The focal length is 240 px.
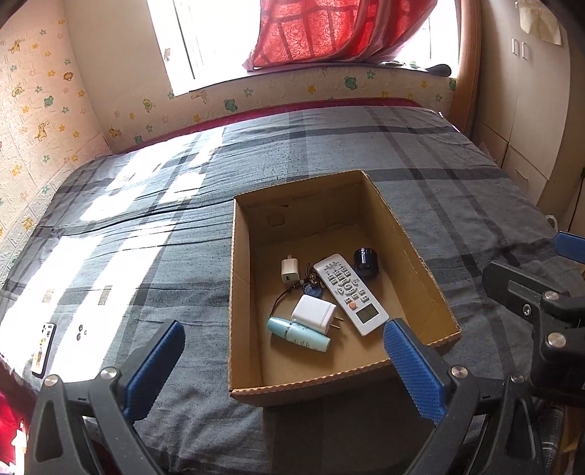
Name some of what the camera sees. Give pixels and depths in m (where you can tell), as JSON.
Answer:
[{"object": "small white charger", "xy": [288, 269], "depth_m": 0.363}, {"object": "large white charger", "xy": [314, 313], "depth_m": 0.304}, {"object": "blue fob", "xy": [312, 288], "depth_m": 0.358}, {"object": "phone", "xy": [43, 348]}, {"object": "open cardboard box", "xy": [243, 232], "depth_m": 0.349}, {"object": "white remote", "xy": [350, 293], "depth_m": 0.322}]

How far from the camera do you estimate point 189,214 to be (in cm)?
56.2

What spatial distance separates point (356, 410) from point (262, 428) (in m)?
0.11

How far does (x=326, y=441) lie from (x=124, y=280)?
48.2 centimetres

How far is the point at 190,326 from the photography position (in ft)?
1.11

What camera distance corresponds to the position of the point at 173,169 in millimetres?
757

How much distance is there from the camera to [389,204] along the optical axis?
1.560 ft

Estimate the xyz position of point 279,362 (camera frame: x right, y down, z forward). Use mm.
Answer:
(-16, 165, 288)

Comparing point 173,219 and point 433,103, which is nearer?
point 173,219

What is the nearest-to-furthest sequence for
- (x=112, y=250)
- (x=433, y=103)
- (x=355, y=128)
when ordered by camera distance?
(x=112, y=250), (x=355, y=128), (x=433, y=103)

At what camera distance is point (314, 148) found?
2.277 feet

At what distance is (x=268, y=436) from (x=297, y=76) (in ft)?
4.75

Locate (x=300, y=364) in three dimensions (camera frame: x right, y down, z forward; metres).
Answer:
(0.012, 0.165, 0.283)

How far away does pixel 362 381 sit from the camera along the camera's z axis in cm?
19.5

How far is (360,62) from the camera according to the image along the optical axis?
3.446 feet

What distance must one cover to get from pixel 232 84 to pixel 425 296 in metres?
1.38

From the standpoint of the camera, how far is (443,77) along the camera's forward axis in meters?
1.02

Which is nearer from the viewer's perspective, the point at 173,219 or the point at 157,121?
the point at 173,219
